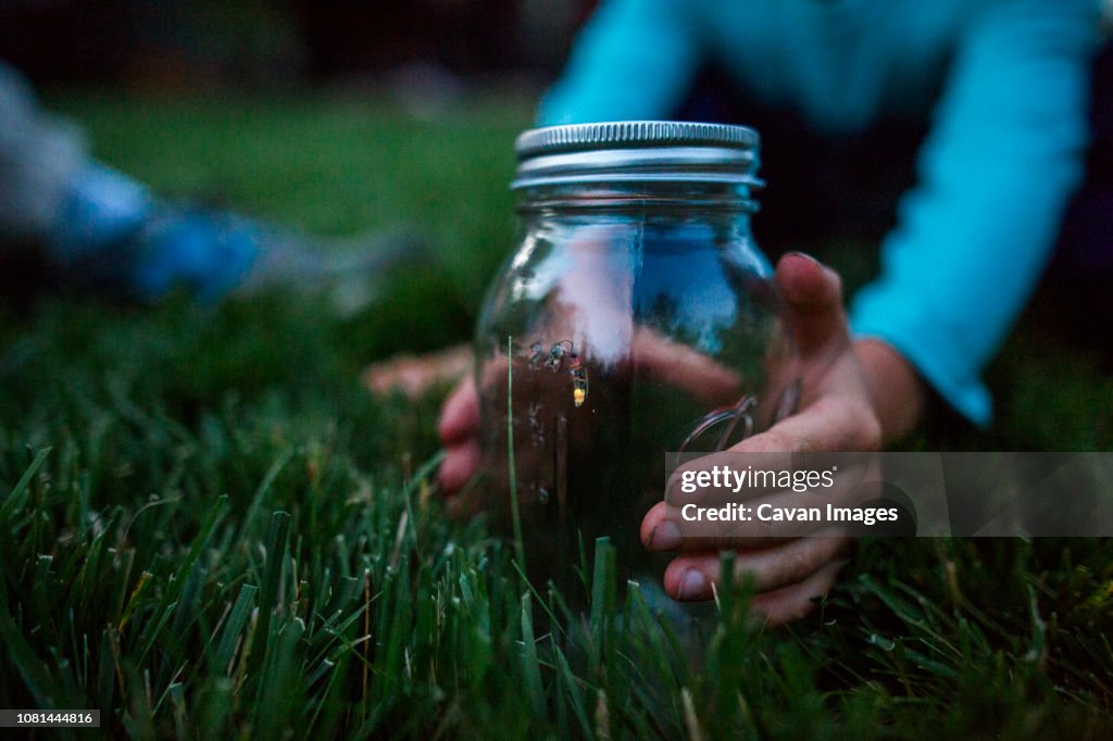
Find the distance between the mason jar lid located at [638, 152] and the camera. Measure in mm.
330 millimeters.
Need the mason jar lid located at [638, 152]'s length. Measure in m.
0.071 meters.
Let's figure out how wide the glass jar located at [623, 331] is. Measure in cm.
9.7 centimeters.
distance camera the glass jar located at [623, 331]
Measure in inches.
13.1 inches.
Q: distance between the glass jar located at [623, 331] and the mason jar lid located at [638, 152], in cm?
5.3 centimeters.
